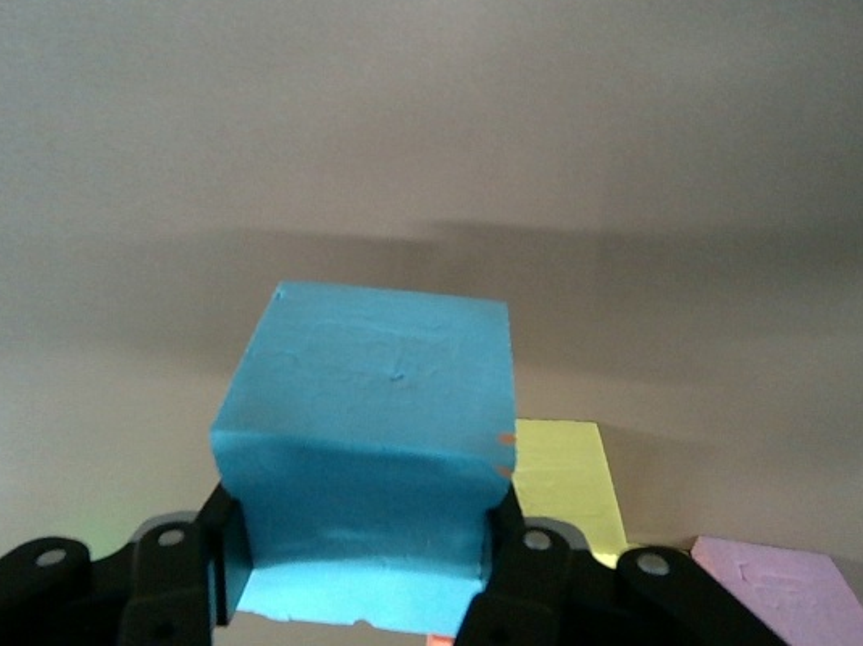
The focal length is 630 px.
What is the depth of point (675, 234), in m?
0.213
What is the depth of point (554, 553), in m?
0.111
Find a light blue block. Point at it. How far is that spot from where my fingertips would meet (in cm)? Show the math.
Where the fingertips would meet: pixel (370, 502), depth: about 16.4 cm
Light blue block: pixel (363, 429), depth: about 12.4 cm
Ahead = object depth - fingertip depth = 12.4 - 16.4 = -4.0 cm
Right of the fingertips: about 0.1 cm
Down from the fingertips: about -3.0 cm
Total distance = sqrt(ahead^2 + right^2 + down^2) = sqrt((-4.0)^2 + 0.1^2 + (-3.0)^2) = 5.0 cm
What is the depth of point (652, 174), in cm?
20.2
